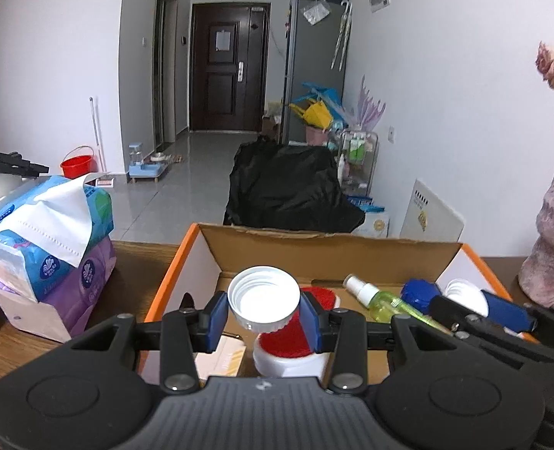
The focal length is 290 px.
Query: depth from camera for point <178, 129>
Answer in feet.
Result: about 12.6 feet
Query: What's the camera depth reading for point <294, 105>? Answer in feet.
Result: about 7.8 feet
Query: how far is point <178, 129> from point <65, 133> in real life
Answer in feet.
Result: about 6.4 feet
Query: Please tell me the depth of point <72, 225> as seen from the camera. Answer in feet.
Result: about 0.7 feet
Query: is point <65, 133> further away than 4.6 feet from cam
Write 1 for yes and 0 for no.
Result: 1
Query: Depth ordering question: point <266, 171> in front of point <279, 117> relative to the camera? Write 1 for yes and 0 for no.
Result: 1
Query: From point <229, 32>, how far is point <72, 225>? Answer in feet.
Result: about 14.5 feet
